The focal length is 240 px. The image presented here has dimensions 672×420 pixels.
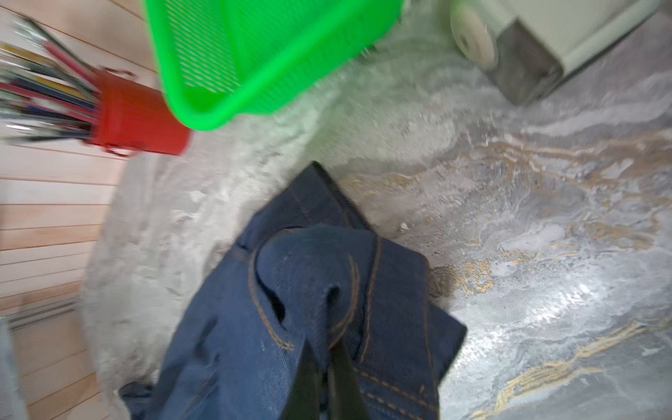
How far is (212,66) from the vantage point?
0.28 m

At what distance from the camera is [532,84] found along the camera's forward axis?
14.8 cm

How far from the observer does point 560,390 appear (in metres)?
0.18

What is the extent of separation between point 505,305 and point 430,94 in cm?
17.6

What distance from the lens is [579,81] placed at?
0.16 metres

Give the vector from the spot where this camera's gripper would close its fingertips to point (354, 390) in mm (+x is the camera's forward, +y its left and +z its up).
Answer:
(-32, -8, 5)

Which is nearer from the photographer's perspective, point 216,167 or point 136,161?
point 216,167

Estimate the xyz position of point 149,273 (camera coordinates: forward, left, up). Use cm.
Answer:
(47.4, 34.8, -12.4)

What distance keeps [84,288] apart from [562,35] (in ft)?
3.33

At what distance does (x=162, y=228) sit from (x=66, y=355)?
604 mm

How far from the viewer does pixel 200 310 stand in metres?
0.35

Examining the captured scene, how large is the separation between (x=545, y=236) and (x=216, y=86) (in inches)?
13.36

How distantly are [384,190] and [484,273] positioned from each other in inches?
4.19

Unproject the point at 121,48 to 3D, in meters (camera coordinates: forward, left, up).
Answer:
(0.398, 0.341, 0.252)

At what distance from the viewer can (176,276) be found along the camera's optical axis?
16.74 inches

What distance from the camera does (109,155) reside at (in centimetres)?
50.2

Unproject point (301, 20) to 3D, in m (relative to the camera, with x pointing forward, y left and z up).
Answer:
(0.261, 0.023, 0.194)

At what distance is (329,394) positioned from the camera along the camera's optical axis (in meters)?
0.06

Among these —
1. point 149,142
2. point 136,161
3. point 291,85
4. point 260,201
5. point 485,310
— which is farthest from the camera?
point 136,161

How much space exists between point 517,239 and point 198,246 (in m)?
0.41

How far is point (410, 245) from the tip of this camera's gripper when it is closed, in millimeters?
153

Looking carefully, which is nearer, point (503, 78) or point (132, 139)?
point (503, 78)

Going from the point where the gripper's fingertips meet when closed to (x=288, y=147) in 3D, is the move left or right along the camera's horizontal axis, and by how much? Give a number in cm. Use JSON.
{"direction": "left", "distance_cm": 4.2}

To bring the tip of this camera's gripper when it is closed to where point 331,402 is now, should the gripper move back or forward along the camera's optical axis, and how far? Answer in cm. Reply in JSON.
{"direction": "back", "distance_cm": 3.4}

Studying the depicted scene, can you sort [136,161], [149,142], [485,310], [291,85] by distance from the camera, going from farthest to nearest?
[136,161] → [149,142] → [291,85] → [485,310]

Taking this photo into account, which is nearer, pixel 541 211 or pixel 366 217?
pixel 541 211

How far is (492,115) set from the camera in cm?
18.6
